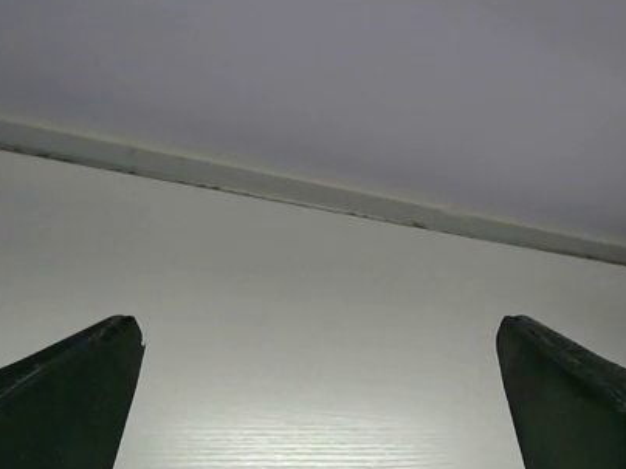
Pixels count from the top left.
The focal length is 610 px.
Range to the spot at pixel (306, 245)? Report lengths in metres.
It's about 0.553 m away.
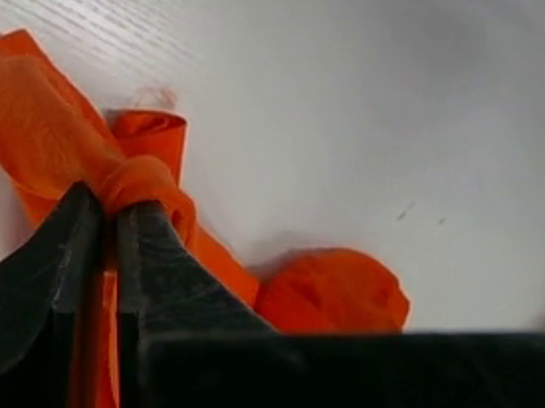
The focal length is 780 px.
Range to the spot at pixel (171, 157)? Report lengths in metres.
It's about 0.388 m away.
